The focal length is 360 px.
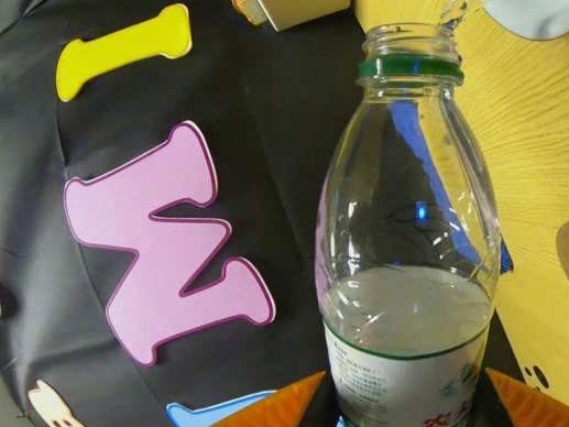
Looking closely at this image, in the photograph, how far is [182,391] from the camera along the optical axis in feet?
1.734

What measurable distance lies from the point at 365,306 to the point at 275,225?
45.0cm

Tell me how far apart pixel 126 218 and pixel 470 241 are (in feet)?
1.890

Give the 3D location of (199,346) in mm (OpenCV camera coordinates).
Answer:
(-151, 231, 527)

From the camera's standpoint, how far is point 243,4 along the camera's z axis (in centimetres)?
51.7

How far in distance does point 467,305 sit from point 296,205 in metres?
0.460

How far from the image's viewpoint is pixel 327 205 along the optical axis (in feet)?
0.336

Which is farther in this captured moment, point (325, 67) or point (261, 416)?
point (325, 67)

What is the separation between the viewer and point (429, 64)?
3.31 inches

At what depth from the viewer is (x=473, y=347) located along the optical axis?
91 millimetres

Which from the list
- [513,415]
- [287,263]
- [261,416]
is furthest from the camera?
[287,263]

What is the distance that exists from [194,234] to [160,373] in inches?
11.09

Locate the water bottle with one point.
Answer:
(408, 253)

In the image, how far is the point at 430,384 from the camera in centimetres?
9.1

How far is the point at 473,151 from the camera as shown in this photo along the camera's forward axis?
0.289ft

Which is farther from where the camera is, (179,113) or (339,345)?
(179,113)

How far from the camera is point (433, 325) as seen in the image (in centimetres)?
8.8

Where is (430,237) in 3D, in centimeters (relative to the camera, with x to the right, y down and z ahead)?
(3.7, 0.7, 8.6)
